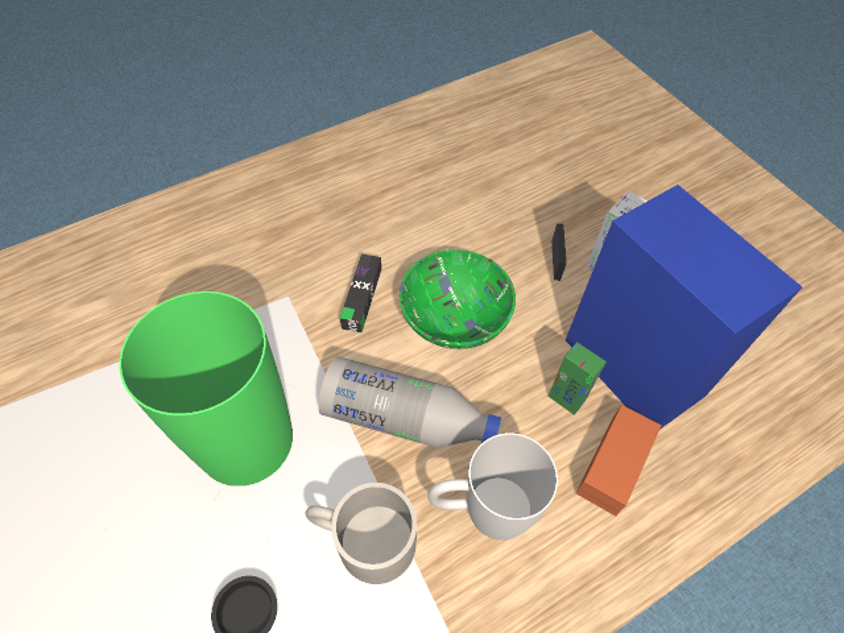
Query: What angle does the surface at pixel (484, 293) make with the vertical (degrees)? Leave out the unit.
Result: 47
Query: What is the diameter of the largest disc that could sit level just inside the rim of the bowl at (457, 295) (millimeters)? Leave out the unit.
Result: 122
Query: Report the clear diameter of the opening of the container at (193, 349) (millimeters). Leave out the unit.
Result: 109
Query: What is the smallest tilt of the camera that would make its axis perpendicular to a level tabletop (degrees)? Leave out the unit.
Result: 33
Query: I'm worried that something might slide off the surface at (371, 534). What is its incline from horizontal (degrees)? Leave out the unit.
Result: 0
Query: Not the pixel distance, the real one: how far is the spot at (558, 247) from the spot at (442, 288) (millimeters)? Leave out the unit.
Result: 148
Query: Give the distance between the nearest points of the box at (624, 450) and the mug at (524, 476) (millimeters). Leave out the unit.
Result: 42
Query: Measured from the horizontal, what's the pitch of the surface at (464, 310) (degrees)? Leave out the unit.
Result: 2
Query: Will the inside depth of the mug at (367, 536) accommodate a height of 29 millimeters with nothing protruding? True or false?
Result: true
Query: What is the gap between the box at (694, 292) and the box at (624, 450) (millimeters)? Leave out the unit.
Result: 5
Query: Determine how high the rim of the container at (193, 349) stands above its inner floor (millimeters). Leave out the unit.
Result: 182
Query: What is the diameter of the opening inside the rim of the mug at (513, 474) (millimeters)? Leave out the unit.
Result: 73
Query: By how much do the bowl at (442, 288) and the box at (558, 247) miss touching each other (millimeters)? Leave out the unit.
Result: 72
